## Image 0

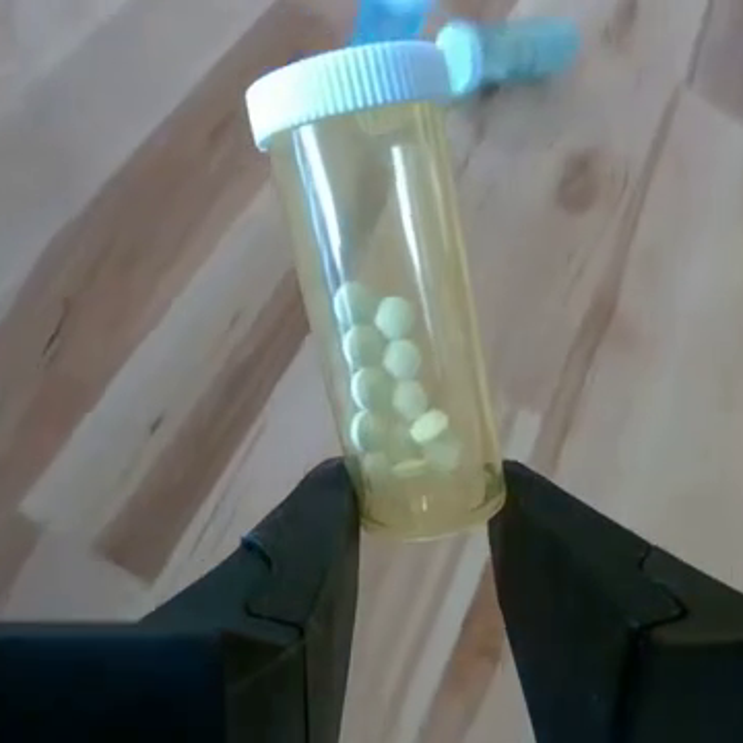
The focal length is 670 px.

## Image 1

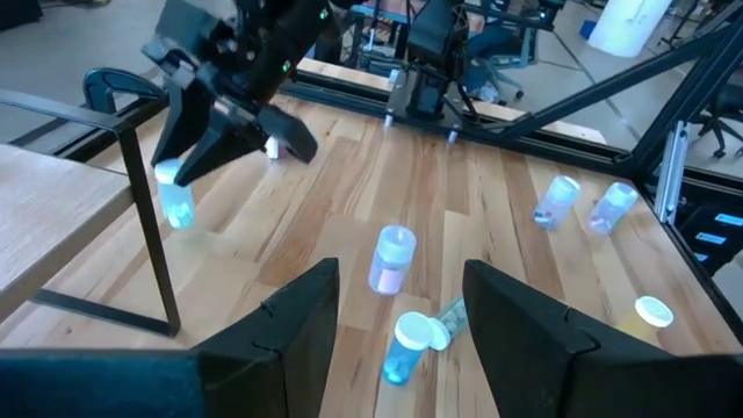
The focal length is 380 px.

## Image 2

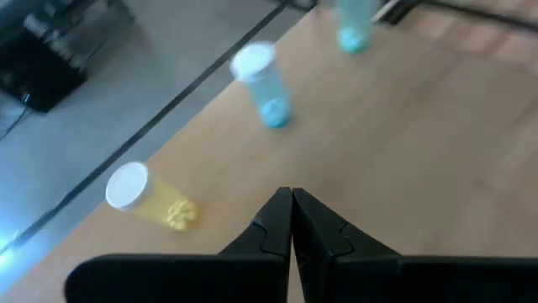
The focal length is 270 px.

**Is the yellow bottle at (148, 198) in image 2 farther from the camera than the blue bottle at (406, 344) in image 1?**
no

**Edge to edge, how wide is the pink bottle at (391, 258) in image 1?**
~1.3 in

